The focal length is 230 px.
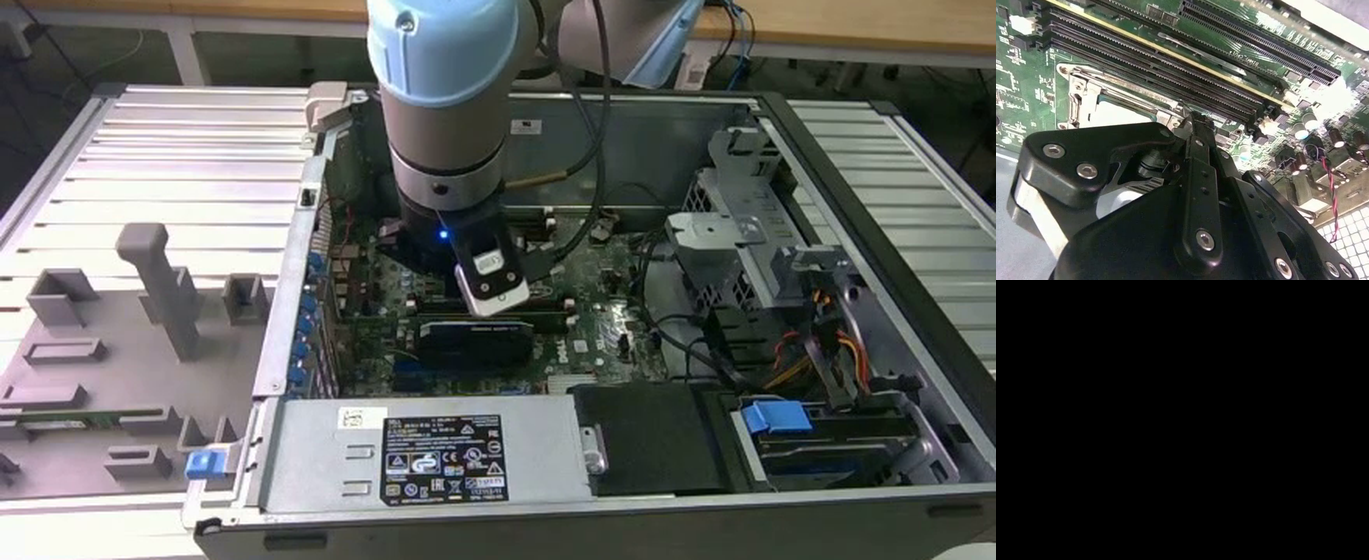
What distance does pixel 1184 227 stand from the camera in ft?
0.209

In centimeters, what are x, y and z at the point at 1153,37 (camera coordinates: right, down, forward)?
(-1.5, -5.5, 12.5)

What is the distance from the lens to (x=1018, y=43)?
12.3cm

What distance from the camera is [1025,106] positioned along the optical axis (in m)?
0.179

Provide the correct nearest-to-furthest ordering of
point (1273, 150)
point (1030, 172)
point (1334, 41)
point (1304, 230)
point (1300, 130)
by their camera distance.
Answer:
point (1030, 172), point (1304, 230), point (1334, 41), point (1300, 130), point (1273, 150)

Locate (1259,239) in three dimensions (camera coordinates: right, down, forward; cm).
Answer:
(2.4, 3.1, 7.0)

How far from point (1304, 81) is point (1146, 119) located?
0.103 m

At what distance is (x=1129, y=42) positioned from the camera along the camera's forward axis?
5.11 inches

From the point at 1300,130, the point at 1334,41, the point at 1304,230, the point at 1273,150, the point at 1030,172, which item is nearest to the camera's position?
the point at 1030,172

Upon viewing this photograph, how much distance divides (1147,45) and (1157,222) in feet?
0.325

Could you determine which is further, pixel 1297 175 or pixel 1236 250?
pixel 1297 175

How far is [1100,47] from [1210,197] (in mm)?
108

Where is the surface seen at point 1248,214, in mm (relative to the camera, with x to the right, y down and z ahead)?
(23, 26, 79)

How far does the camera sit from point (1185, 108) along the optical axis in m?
0.160

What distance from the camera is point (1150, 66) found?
13.9cm

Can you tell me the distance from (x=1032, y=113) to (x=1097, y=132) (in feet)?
0.431

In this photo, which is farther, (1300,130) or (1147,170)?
(1300,130)

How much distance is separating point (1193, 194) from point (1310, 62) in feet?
0.303

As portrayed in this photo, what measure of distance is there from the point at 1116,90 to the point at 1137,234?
0.111m

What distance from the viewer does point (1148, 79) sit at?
14.5cm

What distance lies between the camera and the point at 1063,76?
15.3cm

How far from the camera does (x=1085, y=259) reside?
2.03 inches

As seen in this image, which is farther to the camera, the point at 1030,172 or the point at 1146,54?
the point at 1146,54
